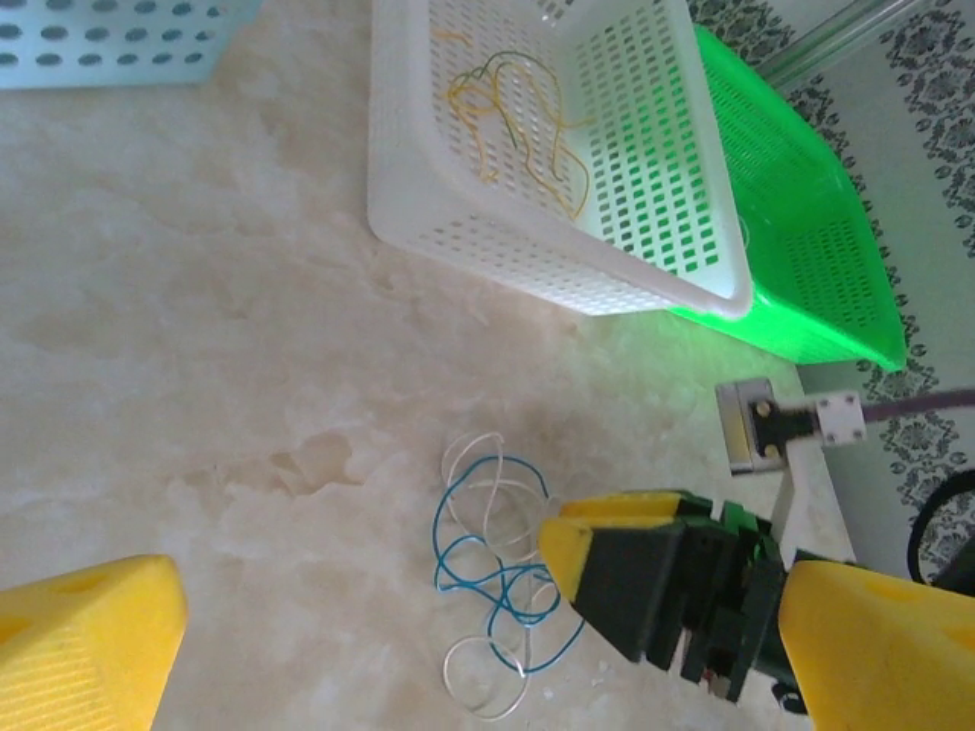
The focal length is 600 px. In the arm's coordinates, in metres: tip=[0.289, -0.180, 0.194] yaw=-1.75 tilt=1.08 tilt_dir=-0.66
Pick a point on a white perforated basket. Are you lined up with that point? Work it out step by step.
White perforated basket: at (655, 239)
Spot straight below the gripper: (160, 622)
Offset right in the image ≈ 0.256 m
Offset up in the image ≈ 0.261 m
Image right, in the arm's axes = (cos(yaw), sin(yaw)) = (cos(-1.75), sin(-1.75)) = (-0.178, -0.984)
Image up, in the arm's axes = (-sin(yaw), cos(yaw)) = (0.984, -0.178)
Move = offset right × image right + offset up × image up = 0.256 × (-0.178, -0.984) + 0.261 × (0.984, -0.178) = (0.211, -0.298) m
Goal = tip + move = (0.289, -0.180) + (0.211, -0.298) = (0.500, -0.478) m
Distance to move = √(0.211² + (-0.298)²) = 0.365 m
Lined up (within 0.02 m)? 0.365 ≥ 0.02, so no
